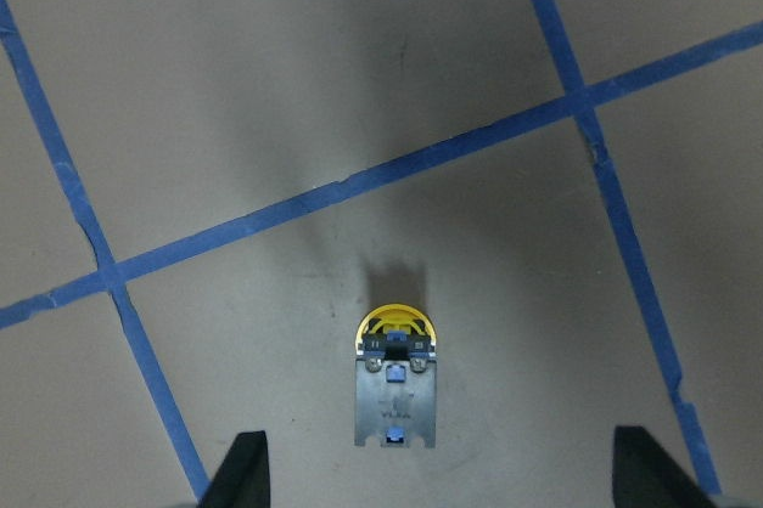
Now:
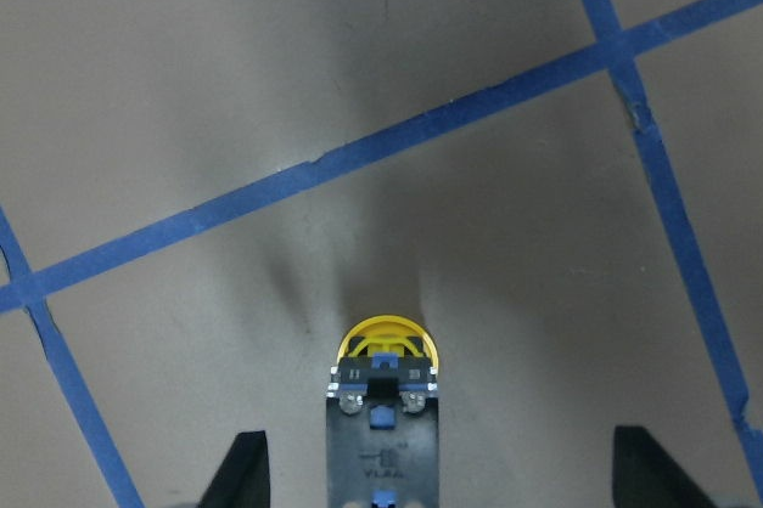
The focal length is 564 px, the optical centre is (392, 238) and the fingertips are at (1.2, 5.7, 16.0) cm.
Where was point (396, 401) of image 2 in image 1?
[406, 362]
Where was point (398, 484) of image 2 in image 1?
[406, 422]
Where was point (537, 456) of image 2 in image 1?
[512, 418]
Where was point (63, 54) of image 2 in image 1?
[148, 90]
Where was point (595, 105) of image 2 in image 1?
[564, 143]
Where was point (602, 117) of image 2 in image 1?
[569, 153]
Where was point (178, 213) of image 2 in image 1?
[233, 219]
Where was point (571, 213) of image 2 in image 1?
[543, 227]
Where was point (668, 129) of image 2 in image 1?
[620, 164]
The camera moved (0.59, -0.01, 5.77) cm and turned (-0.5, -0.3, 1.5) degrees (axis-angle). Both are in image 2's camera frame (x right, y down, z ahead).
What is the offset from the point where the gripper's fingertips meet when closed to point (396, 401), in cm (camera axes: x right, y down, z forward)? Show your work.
Same point in image 1: (406, 362)
Lens distortion: small
With the camera's turn undone = (406, 362) rotated by (0.5, 0.3, -1.5) degrees = (412, 356)
Shift in y = 356 - 401 = -45 px
Pixels from centre = 356 - 238 = 118 px
Depth = (focal length · move down - pixels from centre · move ahead) / shift = (564 · (-0.01) - 118 · 5.77) / (-45) = (-5.64 - 680.86) / (-45) = -686.5 / (-45) = 15.3 cm
Right of the camera = (x - centre x) · depth / focal length = (396 - 392) · 15.3 / 564 = 0.1 cm
Down from the camera = (y - centre y) · depth / focal length = (401 - 238) · 15.3 / 564 = 4.4 cm
Offset = (right, down, depth) - fingertips = (0.1, 4.4, 15.3) - (1.2, 5.7, 16.0) = (-1.1, -1.3, -0.7) cm
Would the fingertips close on that exact spot? maybe
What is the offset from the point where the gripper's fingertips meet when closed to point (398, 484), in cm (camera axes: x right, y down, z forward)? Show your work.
Same point in image 1: (406, 422)
Lens distortion: small
With the camera's turn undone = (406, 422) rotated by (0.5, 0.3, -1.5) degrees = (414, 416)
Shift in y = 416 - 484 = -68 px
Pixels from centre = 416 - 238 = 178 px
Depth = (focal length · move down - pixels from centre · move ahead) / shift = (564 · (-0.01) - 178 · 5.77) / (-68) = (-5.64 - 1027.06) / (-68) = -1032.7 / (-68) = 15.2 cm
Right of the camera = (x - centre x) · depth / focal length = (398 - 392) · 15.2 / 564 = 0.2 cm
Down from the camera = (y - centre y) · depth / focal length = (484 - 238) · 15.2 / 564 = 6.6 cm
Offset = (right, down, depth) - fingertips = (0.2, 6.6, 15.2) - (1.2, 5.7, 16.0) = (-1.0, 0.9, -0.8) cm
Would the fingertips close on that exact spot? yes
